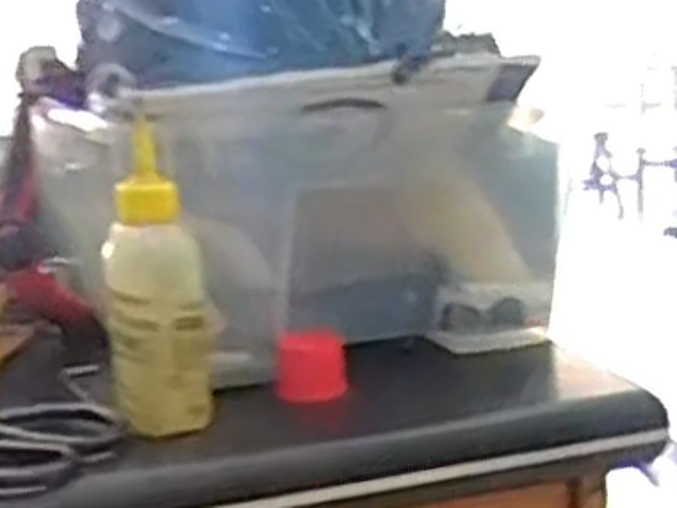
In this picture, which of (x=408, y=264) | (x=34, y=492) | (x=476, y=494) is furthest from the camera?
(x=408, y=264)

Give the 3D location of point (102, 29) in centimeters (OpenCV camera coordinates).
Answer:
(-12.6, -12.0, 70.2)

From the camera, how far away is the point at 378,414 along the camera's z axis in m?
0.66

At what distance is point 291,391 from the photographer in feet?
2.12

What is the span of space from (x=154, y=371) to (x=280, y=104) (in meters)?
0.14

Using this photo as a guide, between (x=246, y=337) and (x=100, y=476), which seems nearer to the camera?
(x=100, y=476)

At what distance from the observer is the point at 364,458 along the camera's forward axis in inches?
23.35

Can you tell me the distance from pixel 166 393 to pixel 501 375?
8.50 inches

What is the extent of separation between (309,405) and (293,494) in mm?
61

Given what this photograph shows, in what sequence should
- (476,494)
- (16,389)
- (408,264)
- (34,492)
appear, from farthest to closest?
1. (16,389)
2. (408,264)
3. (476,494)
4. (34,492)

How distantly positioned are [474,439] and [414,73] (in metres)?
0.18

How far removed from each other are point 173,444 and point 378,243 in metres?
0.16

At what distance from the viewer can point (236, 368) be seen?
0.64m

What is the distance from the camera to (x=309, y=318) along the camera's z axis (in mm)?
684

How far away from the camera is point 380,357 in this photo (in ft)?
2.28

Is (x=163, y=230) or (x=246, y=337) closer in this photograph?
(x=163, y=230)

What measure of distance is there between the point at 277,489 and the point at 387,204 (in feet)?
0.55

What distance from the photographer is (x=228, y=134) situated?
0.62 metres

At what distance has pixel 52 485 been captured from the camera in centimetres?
56.2

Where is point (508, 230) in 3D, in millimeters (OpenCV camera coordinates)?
(96, -13, 719)

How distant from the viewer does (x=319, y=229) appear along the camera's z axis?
66.6cm

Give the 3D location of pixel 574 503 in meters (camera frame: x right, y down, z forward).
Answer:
(0.120, 0.127, 0.648)
